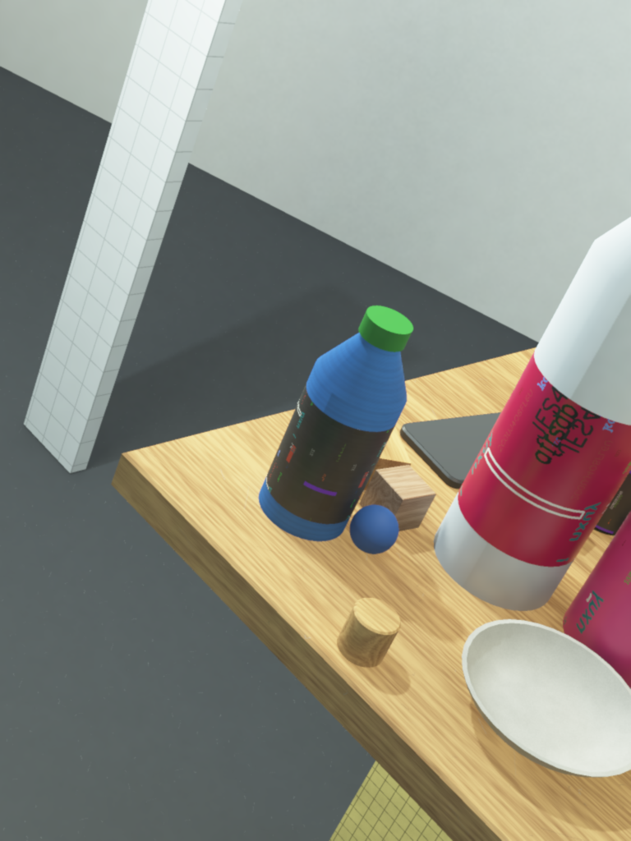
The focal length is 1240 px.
Depth to the ball at 374,529, please. Round it. Answer: The picture puts the ball at 374,529 at a depth of 78 cm.
Depth to the block at 400,495, please. Round it. Answer: The picture puts the block at 400,495 at a depth of 81 cm.
Depth to the bowl at 550,697, please. Round it. Answer: The picture puts the bowl at 550,697 at a depth of 74 cm.
